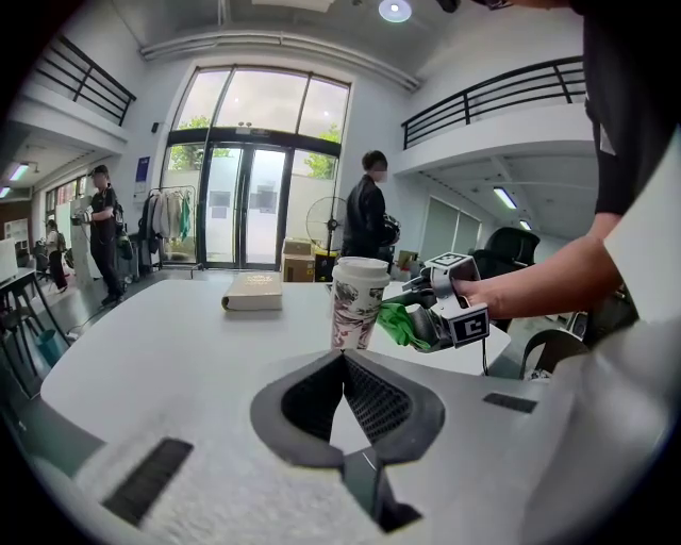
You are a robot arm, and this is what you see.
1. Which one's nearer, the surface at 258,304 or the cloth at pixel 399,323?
The cloth at pixel 399,323, it seems.
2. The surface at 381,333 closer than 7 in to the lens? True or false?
False
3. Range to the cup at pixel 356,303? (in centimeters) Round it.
22 cm or so.
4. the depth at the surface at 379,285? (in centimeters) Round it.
The camera is 22 cm from the surface at 379,285.
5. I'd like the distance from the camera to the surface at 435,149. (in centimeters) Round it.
About 205 cm.
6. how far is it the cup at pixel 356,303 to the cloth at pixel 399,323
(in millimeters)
Around 73 mm, point to point.
